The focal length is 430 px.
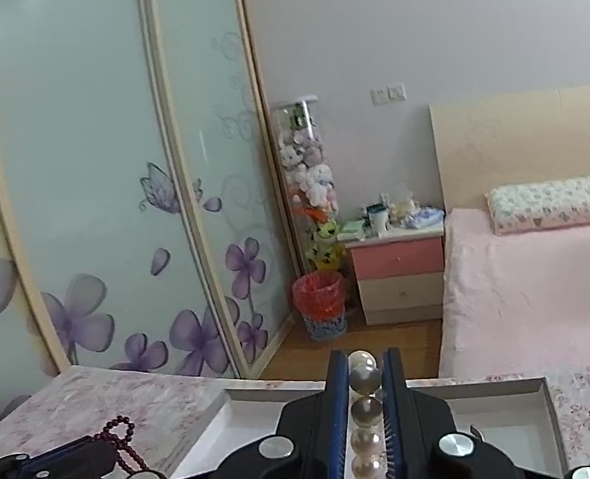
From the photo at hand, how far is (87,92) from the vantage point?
1.234 meters

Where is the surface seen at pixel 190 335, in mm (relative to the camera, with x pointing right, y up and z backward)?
(-406, -359, -1597)

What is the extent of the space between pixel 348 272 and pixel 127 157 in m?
1.278

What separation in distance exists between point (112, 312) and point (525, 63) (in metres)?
2.109

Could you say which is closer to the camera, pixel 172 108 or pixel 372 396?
pixel 372 396

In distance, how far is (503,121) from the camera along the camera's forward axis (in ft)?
6.174

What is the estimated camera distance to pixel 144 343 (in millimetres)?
1369

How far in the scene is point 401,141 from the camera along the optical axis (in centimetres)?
216.4

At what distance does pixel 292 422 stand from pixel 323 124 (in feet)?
7.537

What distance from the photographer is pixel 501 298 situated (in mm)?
1148

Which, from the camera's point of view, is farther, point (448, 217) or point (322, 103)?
point (322, 103)

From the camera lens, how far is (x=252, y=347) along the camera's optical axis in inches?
76.17

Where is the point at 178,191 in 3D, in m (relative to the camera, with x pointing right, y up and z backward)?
(-0.458, 0.186, -1.649)

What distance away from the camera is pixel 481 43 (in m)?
1.868

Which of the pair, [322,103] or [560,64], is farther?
[322,103]

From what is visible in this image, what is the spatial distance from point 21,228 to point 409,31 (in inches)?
76.06

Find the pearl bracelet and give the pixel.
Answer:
(366,471)

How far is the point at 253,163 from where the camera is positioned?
220.8 centimetres
